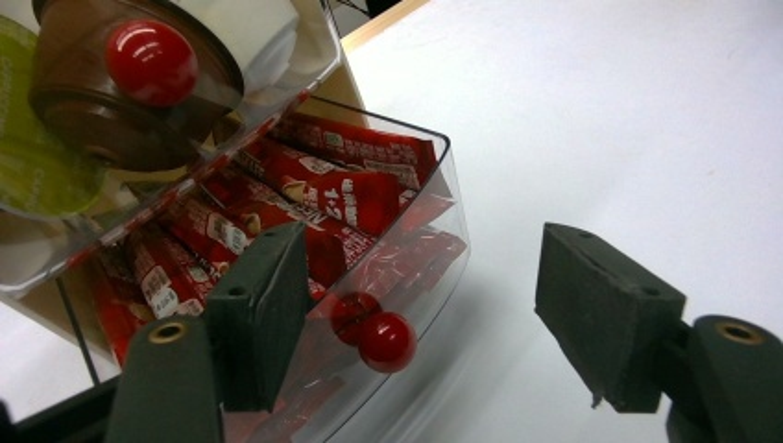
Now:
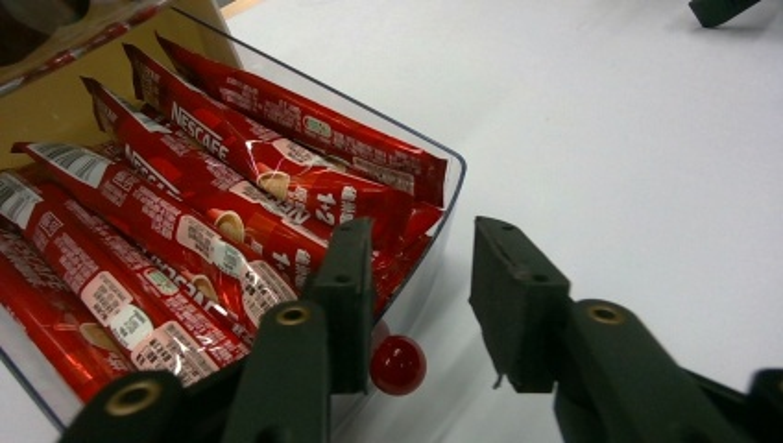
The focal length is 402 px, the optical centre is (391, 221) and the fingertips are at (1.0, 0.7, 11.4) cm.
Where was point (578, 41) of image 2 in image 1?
[733, 73]
